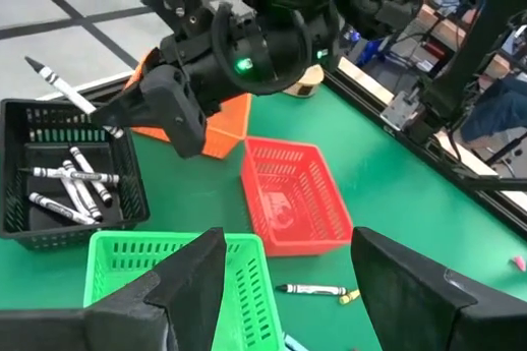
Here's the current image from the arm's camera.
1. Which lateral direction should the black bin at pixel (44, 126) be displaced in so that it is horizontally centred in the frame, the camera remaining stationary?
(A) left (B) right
B
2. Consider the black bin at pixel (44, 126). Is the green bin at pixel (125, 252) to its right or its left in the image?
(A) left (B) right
B
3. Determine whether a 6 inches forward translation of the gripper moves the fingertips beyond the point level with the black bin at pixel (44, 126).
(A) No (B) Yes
A
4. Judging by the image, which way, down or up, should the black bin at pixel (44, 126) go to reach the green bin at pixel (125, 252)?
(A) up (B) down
B
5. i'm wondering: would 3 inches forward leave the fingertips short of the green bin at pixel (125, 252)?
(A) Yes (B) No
A
